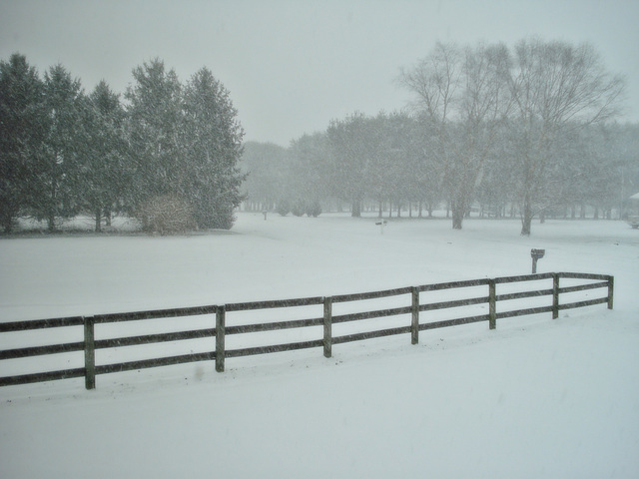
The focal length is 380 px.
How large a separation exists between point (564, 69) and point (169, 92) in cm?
3323

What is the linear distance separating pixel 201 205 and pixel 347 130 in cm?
3647

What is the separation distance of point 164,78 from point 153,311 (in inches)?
1271

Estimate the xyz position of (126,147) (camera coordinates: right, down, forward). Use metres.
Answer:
(-15.67, -7.49, 30.48)

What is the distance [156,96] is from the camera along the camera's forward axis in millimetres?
31641

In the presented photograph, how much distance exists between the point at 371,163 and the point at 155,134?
1383 inches

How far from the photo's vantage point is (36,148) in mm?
28594

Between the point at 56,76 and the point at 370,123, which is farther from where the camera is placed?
the point at 370,123

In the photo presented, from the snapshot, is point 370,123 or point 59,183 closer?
point 59,183

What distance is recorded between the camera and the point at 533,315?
10.4 metres

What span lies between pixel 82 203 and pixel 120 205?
273 centimetres

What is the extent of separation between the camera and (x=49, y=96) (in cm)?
2969

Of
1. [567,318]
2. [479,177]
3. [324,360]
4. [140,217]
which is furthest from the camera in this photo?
[479,177]

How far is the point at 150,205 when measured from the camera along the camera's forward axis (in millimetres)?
27750

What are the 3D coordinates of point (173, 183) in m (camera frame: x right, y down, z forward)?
(-11.79, -4.55, 30.30)

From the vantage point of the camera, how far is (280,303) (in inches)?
269

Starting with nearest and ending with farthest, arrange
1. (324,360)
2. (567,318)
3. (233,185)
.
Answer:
(324,360) < (567,318) < (233,185)

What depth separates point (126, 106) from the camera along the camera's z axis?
3206cm

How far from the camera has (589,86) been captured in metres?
30.8

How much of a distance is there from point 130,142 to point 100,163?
325 centimetres

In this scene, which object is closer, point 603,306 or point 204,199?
point 603,306

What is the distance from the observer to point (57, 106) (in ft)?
99.2

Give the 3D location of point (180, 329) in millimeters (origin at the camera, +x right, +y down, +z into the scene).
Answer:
(-3532, 2292, 9531)
